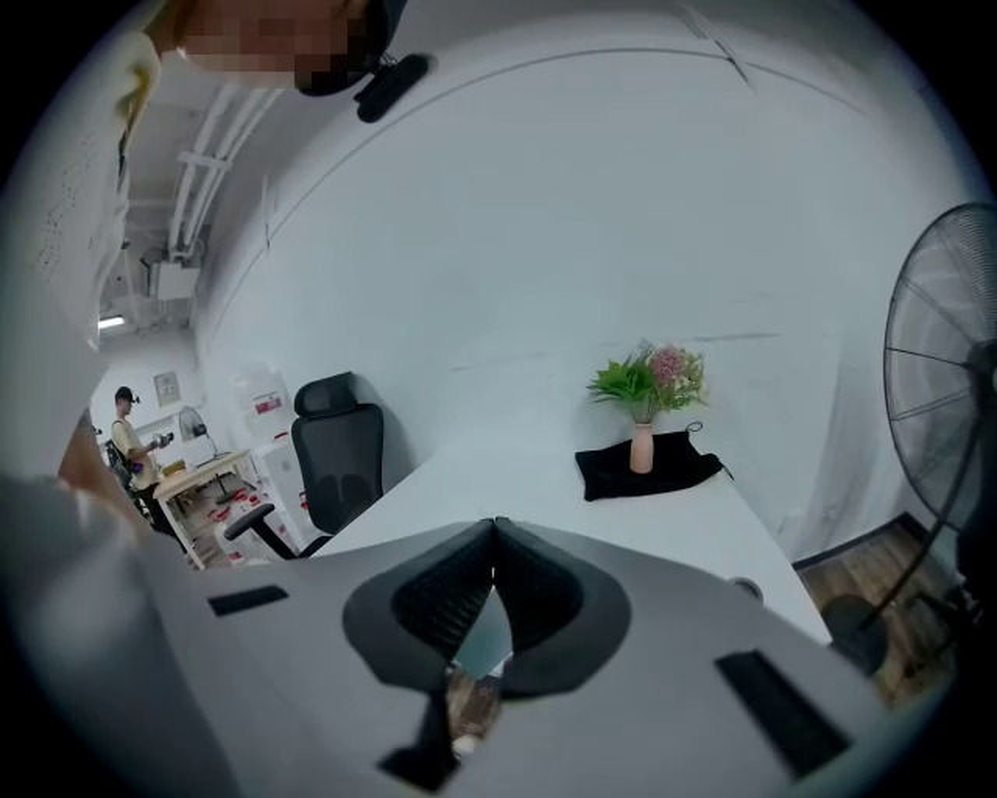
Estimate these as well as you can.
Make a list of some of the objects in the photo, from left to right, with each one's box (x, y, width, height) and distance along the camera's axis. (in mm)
1. black office chair: [224, 373, 159, 187]; 876 mm
2. black cloth bag: [575, 430, 149, 70]; 524 mm
3. green plant with pink flowers: [587, 344, 119, 80]; 450 mm
4. pink vase: [629, 424, 25, 50]; 510 mm

